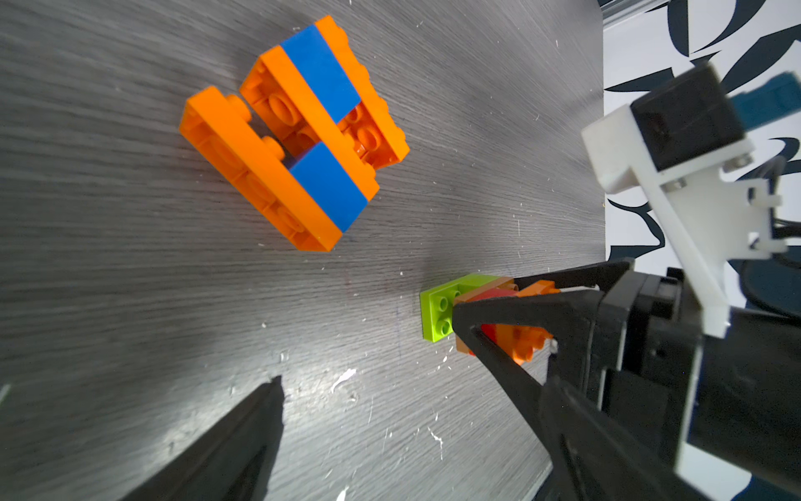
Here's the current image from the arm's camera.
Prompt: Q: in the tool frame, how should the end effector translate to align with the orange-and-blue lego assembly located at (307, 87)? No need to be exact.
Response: left 2 inches, then up 4 inches

